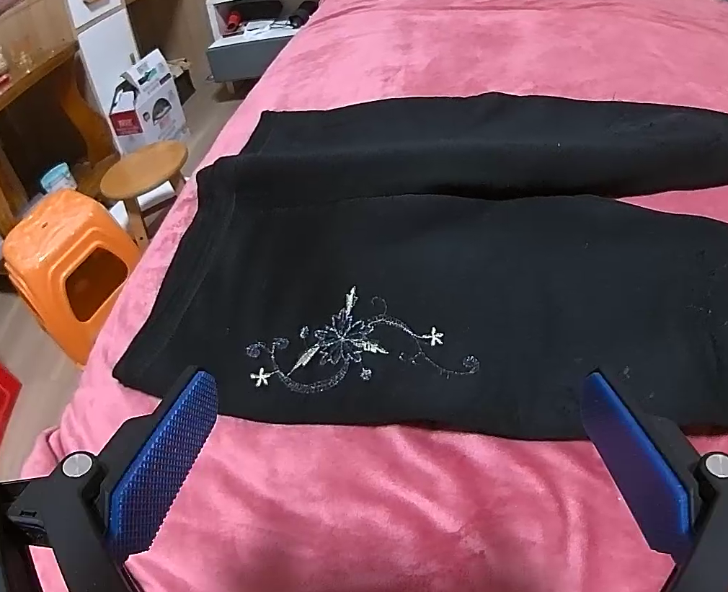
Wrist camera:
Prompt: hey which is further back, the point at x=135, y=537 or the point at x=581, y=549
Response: point at x=581, y=549

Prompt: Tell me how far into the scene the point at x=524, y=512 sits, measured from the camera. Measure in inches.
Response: 7.6

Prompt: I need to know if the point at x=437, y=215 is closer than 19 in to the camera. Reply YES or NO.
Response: YES

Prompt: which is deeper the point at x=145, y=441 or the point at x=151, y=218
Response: point at x=151, y=218

